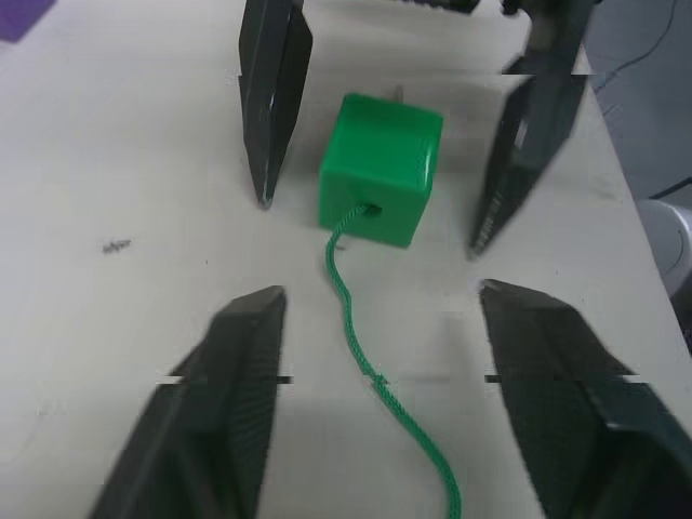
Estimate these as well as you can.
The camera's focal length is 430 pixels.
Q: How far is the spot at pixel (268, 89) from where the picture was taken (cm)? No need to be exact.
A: 11 cm
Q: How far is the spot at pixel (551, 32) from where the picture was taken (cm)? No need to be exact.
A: 11 cm
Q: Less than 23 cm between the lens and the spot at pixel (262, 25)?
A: yep
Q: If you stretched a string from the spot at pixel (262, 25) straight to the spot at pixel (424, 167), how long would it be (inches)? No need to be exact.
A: 2 in
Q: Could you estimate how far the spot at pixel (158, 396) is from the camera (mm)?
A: 62 mm
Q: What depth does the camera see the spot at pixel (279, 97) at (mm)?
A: 118 mm
